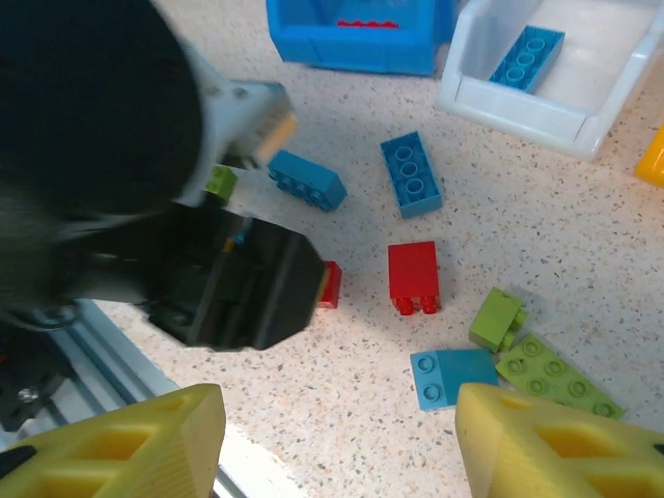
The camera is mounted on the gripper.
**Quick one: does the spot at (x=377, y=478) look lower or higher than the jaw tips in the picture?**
lower

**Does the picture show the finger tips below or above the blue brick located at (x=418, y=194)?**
below

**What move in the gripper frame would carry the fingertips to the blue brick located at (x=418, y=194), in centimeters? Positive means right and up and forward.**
+6.0, -2.2, +22.1

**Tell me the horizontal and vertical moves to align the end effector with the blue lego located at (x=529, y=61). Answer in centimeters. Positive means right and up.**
+15.2, +6.7

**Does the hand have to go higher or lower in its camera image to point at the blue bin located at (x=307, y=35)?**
up

